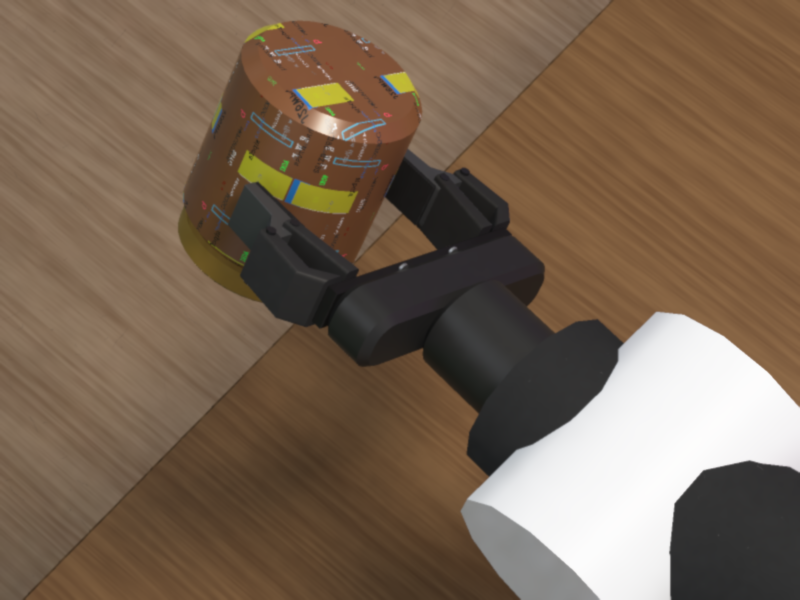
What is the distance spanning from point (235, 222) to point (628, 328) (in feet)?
1.020

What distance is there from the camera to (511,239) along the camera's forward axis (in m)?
1.276

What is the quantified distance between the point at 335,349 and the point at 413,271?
0.269 metres

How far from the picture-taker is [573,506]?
3.728 feet

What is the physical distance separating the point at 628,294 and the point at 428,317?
0.295 meters

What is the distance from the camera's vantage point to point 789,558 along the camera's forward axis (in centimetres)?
110.8

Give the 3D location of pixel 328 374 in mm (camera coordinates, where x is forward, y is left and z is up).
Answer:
(1485, 38, -40)

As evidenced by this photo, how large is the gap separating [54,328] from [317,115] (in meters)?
1.133

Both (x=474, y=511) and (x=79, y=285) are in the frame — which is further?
(x=79, y=285)

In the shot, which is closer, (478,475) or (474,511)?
(474,511)

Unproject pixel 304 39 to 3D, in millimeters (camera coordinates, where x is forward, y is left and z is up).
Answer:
(1267, 43, 118)

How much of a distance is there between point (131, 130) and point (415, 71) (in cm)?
25.0

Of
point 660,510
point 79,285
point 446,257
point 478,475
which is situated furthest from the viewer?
point 79,285

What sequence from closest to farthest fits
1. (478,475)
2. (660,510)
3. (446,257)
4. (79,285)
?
1. (660,510)
2. (446,257)
3. (478,475)
4. (79,285)

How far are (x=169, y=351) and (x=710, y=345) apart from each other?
118.8 centimetres

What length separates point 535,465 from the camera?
1.156 meters

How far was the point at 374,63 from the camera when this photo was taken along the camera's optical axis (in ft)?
4.178

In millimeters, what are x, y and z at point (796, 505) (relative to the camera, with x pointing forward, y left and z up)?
(1126, -160, -83)

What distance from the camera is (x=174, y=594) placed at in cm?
143.7

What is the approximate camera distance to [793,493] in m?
1.132

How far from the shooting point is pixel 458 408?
147.0 cm

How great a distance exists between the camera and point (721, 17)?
1.561 metres

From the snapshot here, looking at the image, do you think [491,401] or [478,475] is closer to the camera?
[491,401]
